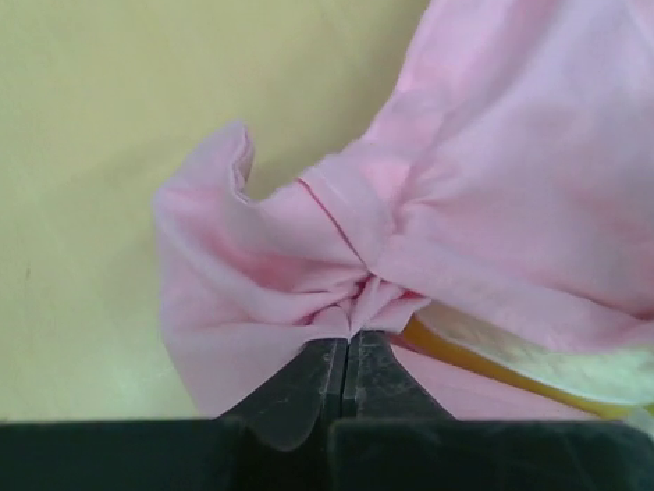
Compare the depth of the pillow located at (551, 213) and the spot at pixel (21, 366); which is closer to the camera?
The pillow located at (551, 213) is closer to the camera.

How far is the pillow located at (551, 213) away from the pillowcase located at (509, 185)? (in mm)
About 24mm apart.

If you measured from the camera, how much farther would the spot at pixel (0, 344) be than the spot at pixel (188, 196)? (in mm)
The spot at pixel (0, 344) is 81mm farther back.

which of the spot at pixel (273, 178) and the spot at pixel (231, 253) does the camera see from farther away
That's the spot at pixel (273, 178).

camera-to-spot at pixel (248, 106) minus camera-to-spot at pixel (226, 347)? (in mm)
My estimate is 113mm.

